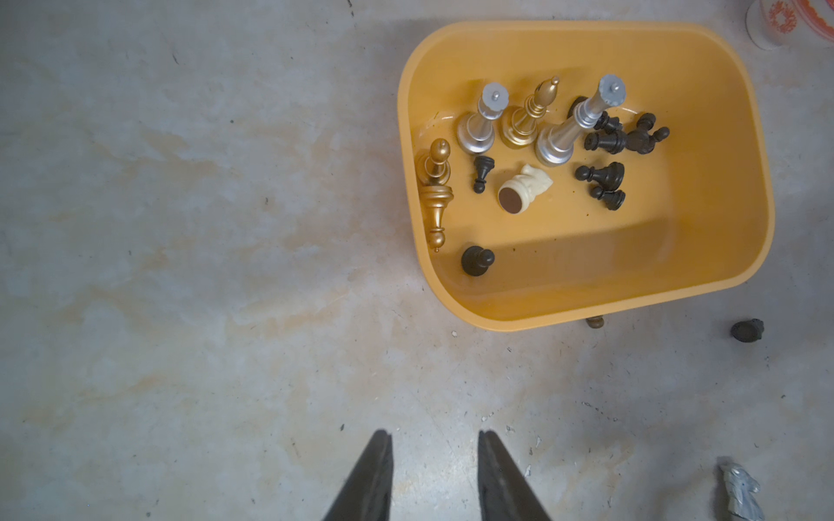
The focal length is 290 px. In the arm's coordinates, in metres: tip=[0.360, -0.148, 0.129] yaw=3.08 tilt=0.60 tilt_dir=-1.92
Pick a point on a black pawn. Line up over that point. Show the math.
Black pawn: pixel (609, 176)
Going straight down, the gripper lands at: (394, 365)
Offset right in the image ≈ 0.164 m
Offset up in the image ≈ 0.132 m
Image right, in the arm's axes = (cos(yaw), sin(yaw)) = (cos(3.08), sin(3.08)) = (-0.998, 0.062)
Image up, in the arm's axes = (-sin(yaw), cos(yaw)) = (-0.062, -0.998)
Move = offset right × image right + offset up × image up = 0.164 × (-0.998, 0.062) + 0.132 × (-0.062, -0.998) = (-0.172, -0.122) m
New position = tip + move = (0.360, -0.148) + (-0.172, -0.122) = (0.188, -0.270) m
Length of the move = √((-0.172)² + (-0.122)²) = 0.211 m
Already lined up (within 0.02 m)? 0.211 ≥ 0.02, so no
